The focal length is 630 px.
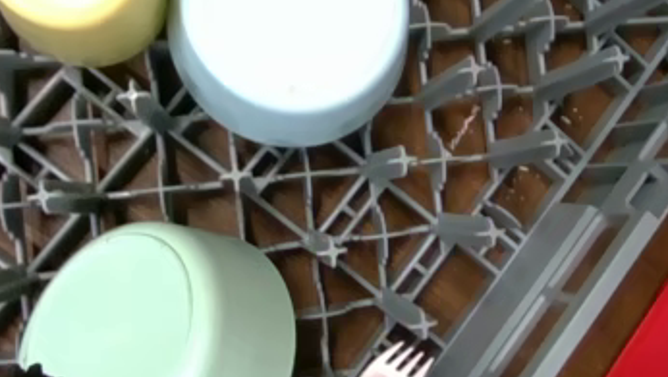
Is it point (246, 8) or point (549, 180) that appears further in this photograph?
point (549, 180)

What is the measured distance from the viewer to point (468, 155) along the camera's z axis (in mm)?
359

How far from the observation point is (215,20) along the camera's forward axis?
26.6 centimetres

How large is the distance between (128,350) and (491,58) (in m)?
0.257

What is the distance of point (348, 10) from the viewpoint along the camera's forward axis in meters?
0.272

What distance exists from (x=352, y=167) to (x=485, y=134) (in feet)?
0.280

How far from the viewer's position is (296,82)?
10.60 inches

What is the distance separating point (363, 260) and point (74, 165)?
163mm

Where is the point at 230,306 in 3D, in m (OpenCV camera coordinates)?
(-0.039, 0.045, 0.244)

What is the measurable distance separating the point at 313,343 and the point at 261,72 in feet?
0.521

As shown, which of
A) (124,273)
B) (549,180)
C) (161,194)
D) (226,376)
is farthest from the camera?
(549,180)

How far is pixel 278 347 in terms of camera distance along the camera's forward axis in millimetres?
257

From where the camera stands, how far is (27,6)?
0.745 ft

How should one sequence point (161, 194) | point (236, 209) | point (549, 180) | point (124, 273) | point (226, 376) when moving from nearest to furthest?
point (226, 376) → point (124, 273) → point (161, 194) → point (236, 209) → point (549, 180)

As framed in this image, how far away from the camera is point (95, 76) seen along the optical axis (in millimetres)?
338

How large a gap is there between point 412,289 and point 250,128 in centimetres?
13.5

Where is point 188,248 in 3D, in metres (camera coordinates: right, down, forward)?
(-0.058, 0.024, 0.256)

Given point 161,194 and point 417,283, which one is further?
point 417,283

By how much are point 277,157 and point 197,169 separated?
44 millimetres

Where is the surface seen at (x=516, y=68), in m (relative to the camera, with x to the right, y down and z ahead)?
(0.111, -0.073, 0.374)

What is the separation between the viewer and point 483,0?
0.372 metres

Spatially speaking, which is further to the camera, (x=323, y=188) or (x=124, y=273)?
(x=323, y=188)

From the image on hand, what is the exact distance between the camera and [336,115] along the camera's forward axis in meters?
0.278
